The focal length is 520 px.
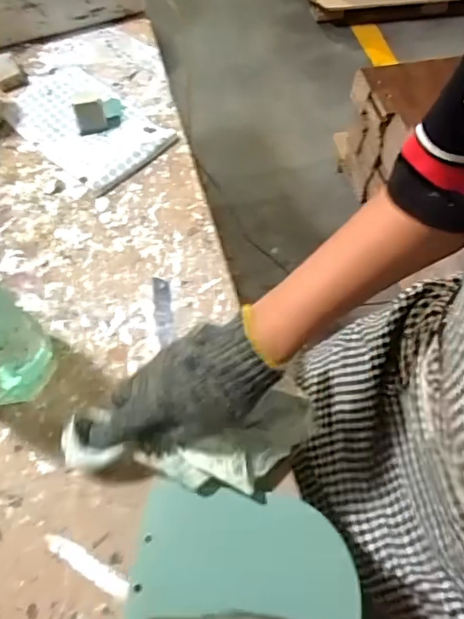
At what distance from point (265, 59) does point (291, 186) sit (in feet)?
2.347

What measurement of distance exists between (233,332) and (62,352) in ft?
0.696

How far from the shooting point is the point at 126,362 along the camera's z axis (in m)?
0.539

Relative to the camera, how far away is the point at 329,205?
1600mm

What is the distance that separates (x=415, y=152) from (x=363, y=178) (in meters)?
1.166

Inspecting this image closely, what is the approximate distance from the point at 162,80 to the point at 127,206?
220 mm

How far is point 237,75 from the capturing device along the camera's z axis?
1.925 meters

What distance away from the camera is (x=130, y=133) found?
2.149 feet

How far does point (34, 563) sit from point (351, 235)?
1.182 feet

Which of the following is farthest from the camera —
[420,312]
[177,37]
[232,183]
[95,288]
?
[177,37]

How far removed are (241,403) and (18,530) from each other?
22.4 cm

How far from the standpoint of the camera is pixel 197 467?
17.84 inches

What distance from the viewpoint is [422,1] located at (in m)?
2.142

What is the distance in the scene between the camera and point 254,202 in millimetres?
1605

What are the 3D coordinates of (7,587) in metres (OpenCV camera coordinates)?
(-0.169, 0.207, 0.476)

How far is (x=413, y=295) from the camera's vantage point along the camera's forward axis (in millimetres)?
524

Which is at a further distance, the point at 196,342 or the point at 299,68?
the point at 299,68

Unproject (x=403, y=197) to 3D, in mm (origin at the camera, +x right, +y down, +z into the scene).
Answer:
(138, -89, 397)

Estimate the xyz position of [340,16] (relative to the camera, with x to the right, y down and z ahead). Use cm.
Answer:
(49.5, -135.2, 218.4)

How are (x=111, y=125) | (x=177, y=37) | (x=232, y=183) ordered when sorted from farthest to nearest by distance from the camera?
(x=177, y=37)
(x=232, y=183)
(x=111, y=125)

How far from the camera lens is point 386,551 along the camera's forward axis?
52.8cm

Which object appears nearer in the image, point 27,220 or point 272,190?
point 27,220

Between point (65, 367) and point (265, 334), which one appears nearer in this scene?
point (265, 334)
